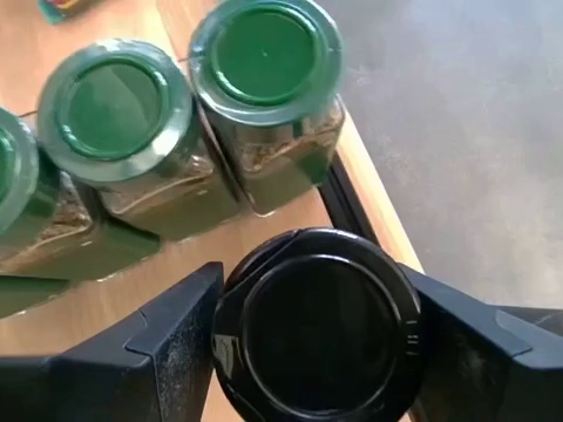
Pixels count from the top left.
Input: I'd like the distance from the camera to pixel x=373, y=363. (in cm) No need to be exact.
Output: Pixel x=373, y=363 sits about 8 cm away.
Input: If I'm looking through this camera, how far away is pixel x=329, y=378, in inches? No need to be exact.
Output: 3 in from the camera.
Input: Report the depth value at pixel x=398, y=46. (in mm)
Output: That's 1196 mm.
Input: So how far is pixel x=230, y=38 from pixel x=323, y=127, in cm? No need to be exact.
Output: Looks like 4 cm.
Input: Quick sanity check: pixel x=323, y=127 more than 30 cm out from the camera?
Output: No
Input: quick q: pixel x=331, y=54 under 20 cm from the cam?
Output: Yes
